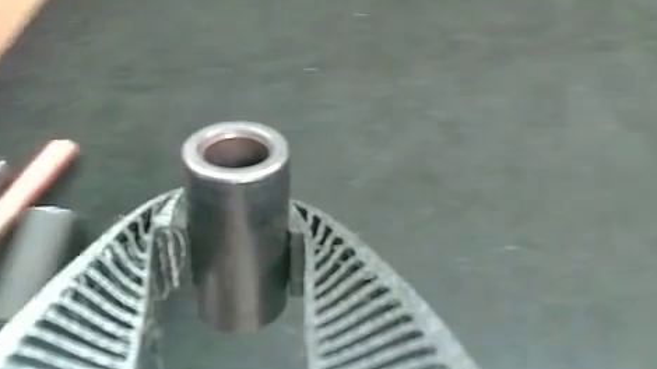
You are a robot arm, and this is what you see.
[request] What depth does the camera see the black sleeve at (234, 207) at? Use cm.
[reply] It's 10.6 centimetres away.
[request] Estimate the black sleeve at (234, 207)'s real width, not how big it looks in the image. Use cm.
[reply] Around 1.8 centimetres, I'd say.
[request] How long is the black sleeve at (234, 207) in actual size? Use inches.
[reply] That's around 1.6 inches.
